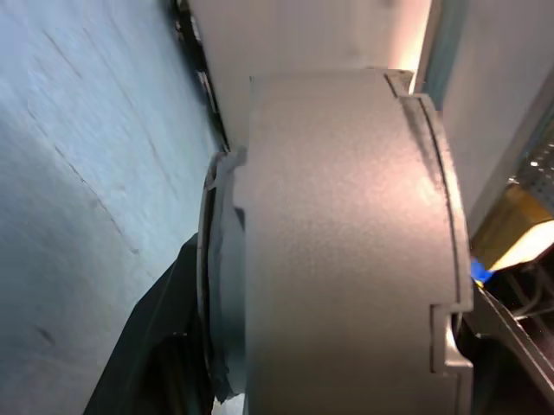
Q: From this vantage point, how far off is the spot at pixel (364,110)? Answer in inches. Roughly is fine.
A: 3 inches
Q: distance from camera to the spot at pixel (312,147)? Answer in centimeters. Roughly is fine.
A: 6 centimeters
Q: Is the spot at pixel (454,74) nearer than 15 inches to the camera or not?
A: no
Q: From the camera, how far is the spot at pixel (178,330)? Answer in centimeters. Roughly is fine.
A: 6 centimeters
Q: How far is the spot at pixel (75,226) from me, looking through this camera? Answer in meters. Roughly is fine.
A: 0.11 meters
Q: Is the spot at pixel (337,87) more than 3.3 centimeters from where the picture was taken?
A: yes
